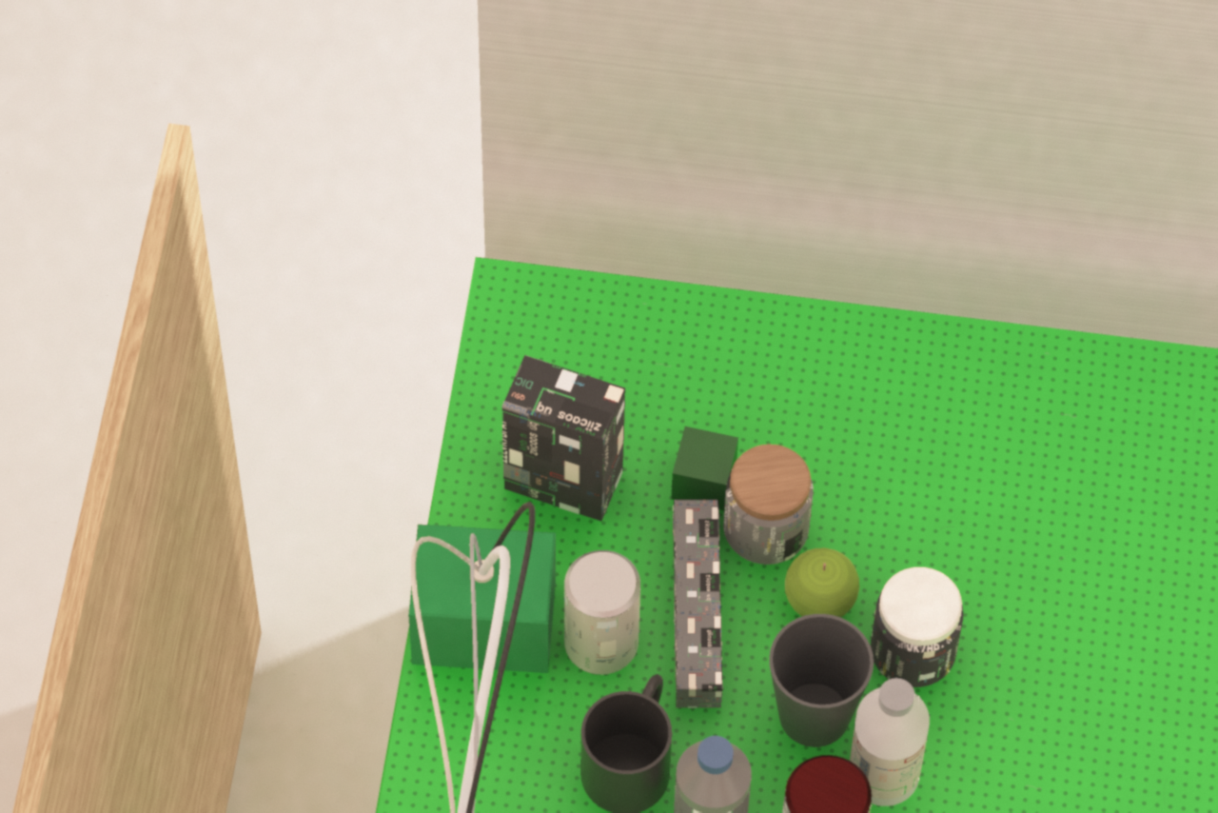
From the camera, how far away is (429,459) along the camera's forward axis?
4831 mm

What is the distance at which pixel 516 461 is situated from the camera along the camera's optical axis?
373.5 cm

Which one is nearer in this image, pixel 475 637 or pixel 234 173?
pixel 475 637

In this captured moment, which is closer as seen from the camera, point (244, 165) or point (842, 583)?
point (842, 583)

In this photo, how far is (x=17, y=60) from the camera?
509.8 centimetres

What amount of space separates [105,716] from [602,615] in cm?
48.3

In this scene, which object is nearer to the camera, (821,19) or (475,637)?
(475,637)

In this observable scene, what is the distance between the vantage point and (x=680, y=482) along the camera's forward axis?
12.321 ft

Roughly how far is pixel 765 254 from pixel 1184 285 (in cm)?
40.6

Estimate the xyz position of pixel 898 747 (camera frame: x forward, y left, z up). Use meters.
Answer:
(3.541, -0.247, -0.291)

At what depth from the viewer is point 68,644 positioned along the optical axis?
11.626 feet

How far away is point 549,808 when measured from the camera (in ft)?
11.932

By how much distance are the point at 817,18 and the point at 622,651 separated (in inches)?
23.14

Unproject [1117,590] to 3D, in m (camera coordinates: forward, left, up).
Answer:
(3.747, -0.459, -0.166)

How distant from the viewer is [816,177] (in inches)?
154.11

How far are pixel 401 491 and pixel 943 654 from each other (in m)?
1.286

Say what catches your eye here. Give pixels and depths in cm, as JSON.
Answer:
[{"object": "cup", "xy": [819, 677], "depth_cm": 368.5}, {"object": "can", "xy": [601, 612], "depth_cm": 359.6}]

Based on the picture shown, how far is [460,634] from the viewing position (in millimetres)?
3642
